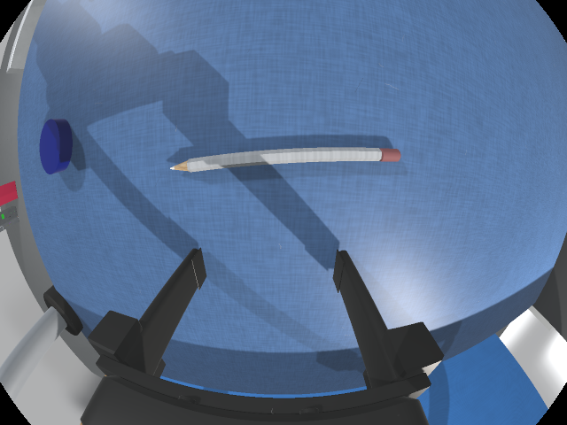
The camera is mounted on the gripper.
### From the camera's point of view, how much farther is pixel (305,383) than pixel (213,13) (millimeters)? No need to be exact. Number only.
119

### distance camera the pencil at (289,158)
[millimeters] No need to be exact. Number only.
104

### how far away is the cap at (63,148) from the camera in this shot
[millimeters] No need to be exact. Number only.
90

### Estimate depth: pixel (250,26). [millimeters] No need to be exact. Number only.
84

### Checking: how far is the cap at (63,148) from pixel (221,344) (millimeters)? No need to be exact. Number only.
228

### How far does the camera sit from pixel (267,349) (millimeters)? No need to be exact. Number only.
167

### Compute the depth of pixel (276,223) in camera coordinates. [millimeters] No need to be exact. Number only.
124

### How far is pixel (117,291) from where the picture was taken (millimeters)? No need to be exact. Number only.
147

